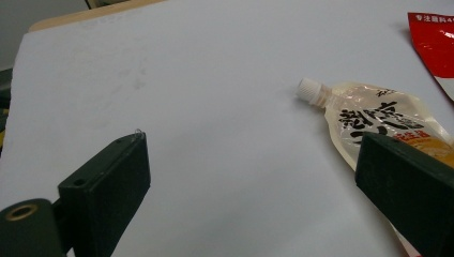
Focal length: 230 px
Can you estimate how wide the ridged white plastic cap @ <309, 88> actually is (cm)? Reply in plain English.
Answer:
I'd say 1.8 cm.
Distance, the red packet @ <430, 26> to the ridged white plastic cap @ <309, 88> (cm)? Reply in plain English.
Answer:
Close to 19.7 cm.
Find the distance between the ridged white plastic cap @ <309, 88> and the camera. (in cm) Reply in plain English.
Answer:
Looks like 19.6 cm.
